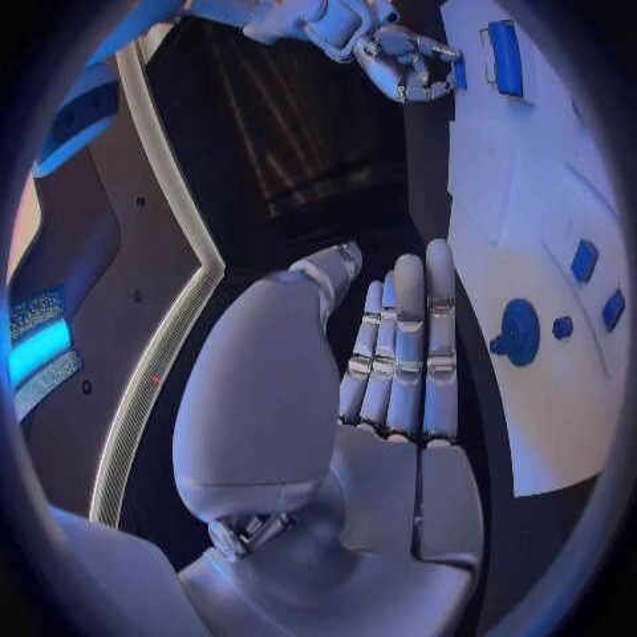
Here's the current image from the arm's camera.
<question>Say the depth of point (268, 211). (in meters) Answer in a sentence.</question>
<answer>Looking through the camera, point (268, 211) is about 1.250 meters away.</answer>
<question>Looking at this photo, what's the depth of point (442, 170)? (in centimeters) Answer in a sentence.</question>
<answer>The distance between the lens and point (442, 170) is 26.0 centimeters.</answer>
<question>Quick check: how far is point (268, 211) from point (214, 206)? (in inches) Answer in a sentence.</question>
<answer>The distance from point (268, 211) to point (214, 206) is 21.1 inches.</answer>
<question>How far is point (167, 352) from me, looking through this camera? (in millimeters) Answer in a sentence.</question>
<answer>From the lens, point (167, 352) is about 1124 millimeters away.</answer>
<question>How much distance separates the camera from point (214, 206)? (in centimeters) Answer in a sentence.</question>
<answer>In camera coordinates, point (214, 206) has a depth of 127.3 centimeters.</answer>
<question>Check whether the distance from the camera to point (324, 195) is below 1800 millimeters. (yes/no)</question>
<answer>Yes</answer>
